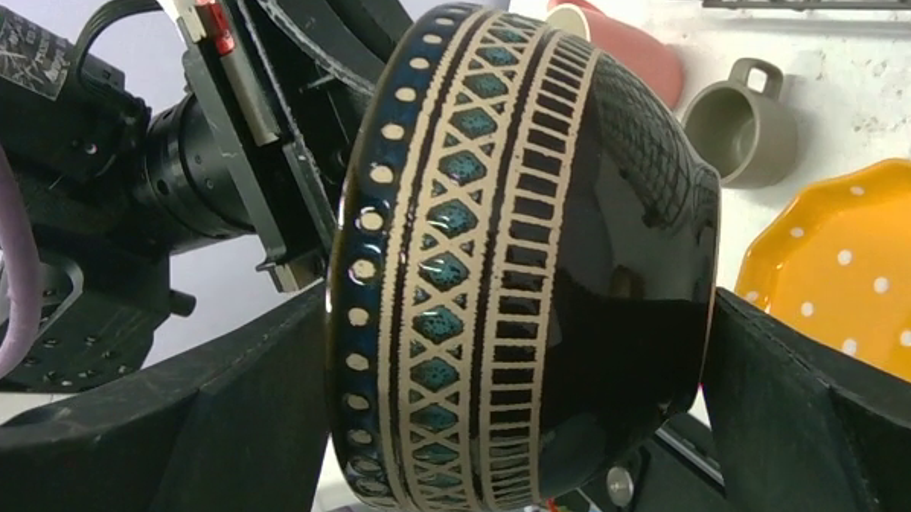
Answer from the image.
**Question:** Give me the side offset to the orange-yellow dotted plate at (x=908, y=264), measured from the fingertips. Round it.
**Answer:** right 7 in

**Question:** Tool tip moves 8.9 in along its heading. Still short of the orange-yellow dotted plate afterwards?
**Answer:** no

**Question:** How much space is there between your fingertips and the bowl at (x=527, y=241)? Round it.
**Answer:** around 2 in

